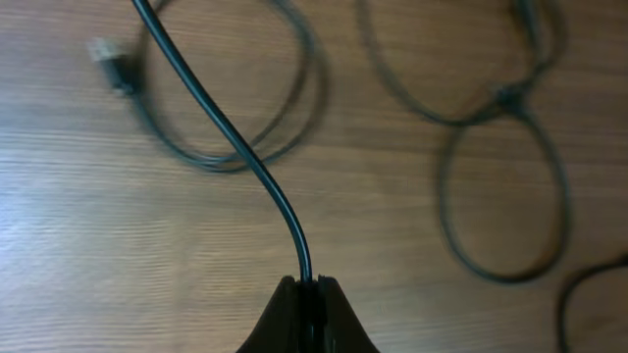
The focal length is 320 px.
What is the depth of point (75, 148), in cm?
17.7
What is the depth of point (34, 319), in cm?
16.5
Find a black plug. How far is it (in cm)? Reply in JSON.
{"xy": [108, 55], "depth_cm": 18.6}
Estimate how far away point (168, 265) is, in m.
0.181
